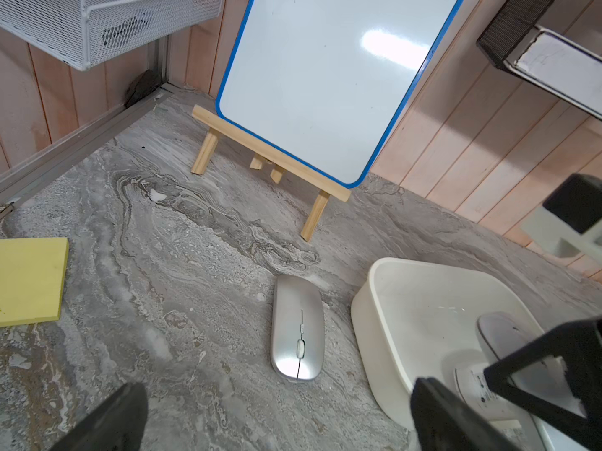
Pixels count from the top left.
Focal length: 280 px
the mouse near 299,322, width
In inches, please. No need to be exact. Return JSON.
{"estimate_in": 2}
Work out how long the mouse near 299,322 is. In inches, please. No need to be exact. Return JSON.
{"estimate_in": 4}
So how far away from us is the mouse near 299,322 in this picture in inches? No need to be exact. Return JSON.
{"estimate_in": 11}
